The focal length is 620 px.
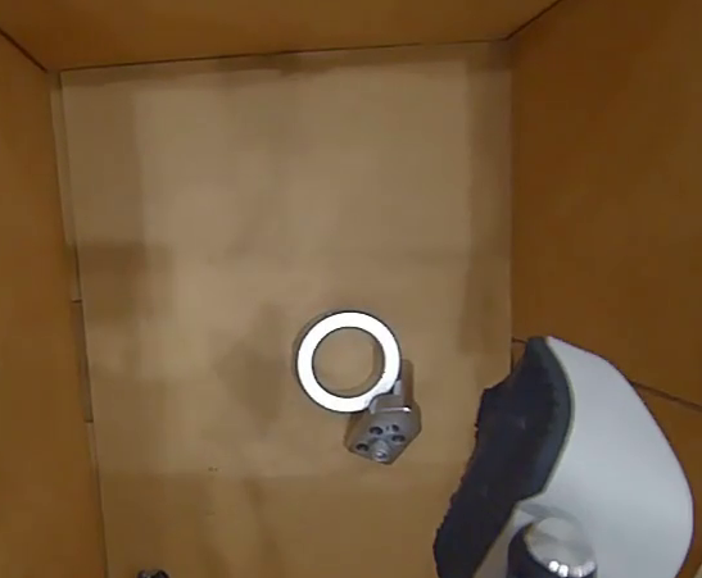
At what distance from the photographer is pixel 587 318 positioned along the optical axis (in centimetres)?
26.3

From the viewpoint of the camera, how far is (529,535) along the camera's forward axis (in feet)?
0.263

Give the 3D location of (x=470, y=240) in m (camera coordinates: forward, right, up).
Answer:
(0.322, 0.055, 0.024)

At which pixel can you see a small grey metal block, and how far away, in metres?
[383, 433], 0.305 metres

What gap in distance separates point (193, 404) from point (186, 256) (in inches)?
3.01

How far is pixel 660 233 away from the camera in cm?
21.9

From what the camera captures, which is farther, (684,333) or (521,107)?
(521,107)

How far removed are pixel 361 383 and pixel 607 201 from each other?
13.9 cm

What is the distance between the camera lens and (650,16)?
0.217 m

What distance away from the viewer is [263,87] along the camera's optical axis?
0.299m

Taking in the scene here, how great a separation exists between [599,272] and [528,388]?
0.548 ft

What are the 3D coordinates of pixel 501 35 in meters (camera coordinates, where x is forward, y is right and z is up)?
(0.306, 0.065, 0.115)

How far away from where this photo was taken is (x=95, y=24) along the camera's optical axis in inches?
9.09

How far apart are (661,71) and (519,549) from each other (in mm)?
182

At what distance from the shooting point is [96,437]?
0.299 meters

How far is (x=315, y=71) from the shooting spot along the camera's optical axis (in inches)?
11.91

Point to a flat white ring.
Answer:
(308, 360)

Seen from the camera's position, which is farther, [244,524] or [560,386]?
[244,524]

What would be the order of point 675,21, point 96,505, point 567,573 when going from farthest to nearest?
point 96,505
point 675,21
point 567,573
